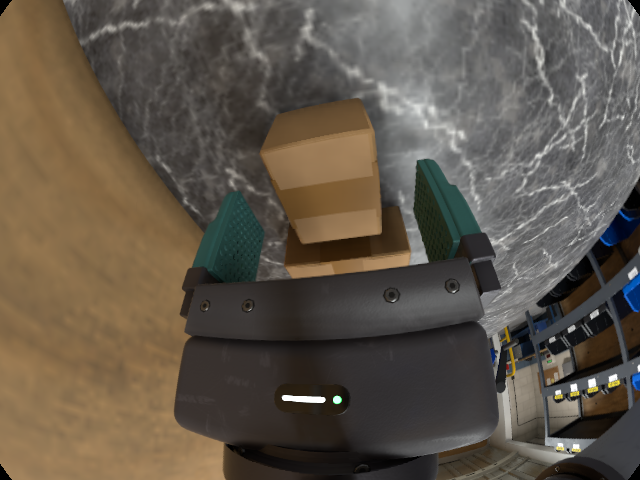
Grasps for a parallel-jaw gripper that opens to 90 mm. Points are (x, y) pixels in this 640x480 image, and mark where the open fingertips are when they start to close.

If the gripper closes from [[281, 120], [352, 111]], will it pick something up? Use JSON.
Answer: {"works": false, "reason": "too_narrow"}

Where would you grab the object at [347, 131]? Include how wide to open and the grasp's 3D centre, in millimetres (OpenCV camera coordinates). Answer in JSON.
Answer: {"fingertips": [[272, 190], [395, 170]], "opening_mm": 85, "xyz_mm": [8, -40, 152]}

